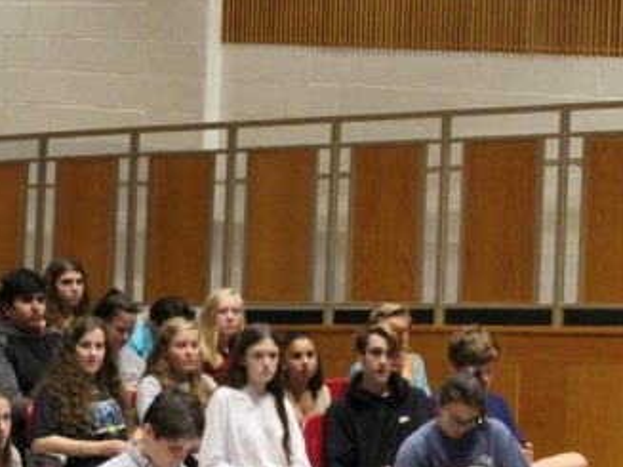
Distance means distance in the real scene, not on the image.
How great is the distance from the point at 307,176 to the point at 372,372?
8.65ft

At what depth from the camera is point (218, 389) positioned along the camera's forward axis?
808 cm

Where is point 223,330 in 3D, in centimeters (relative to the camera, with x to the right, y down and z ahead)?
(-37, 42, 914)

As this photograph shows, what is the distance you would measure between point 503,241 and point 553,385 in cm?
80

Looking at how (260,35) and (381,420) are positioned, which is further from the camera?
(260,35)

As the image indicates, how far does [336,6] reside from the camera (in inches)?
481

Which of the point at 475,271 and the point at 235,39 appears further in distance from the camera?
the point at 235,39

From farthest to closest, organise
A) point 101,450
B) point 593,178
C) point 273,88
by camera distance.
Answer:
1. point 273,88
2. point 593,178
3. point 101,450

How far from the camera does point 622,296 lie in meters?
9.88

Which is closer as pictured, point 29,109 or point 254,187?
point 254,187

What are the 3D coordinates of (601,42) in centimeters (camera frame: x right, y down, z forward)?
(152, -100, 1126)

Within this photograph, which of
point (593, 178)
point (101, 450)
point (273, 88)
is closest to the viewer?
point (101, 450)

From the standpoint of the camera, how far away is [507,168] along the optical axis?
403 inches

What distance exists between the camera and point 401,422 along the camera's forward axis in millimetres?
8375

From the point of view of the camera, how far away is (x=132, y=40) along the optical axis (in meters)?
12.9

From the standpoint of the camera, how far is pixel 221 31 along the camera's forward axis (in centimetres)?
1259

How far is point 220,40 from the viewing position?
41.3ft

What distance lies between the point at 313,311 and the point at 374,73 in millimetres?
1797

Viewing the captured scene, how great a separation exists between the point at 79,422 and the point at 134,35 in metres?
5.17

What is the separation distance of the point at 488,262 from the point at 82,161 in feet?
8.80

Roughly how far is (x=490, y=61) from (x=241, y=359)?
398 cm

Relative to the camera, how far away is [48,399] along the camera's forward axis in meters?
8.06

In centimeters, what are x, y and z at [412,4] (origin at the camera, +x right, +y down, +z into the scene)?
(56, -127, 1195)
